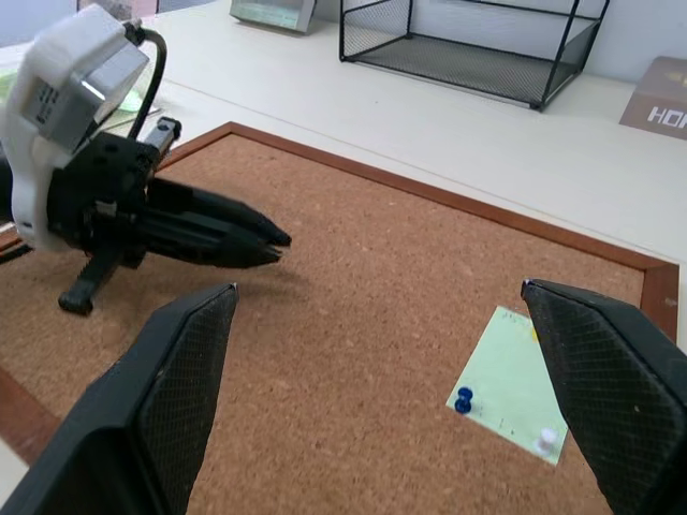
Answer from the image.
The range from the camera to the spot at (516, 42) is 25 inches.
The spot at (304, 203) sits 13 inches from the camera.
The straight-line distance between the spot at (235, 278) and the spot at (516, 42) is 24 inches.
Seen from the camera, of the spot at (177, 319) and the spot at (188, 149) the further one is the spot at (188, 149).
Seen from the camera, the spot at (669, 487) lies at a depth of 2 inches.
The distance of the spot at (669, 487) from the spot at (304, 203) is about 11 inches.
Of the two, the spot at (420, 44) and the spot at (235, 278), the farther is the spot at (420, 44).
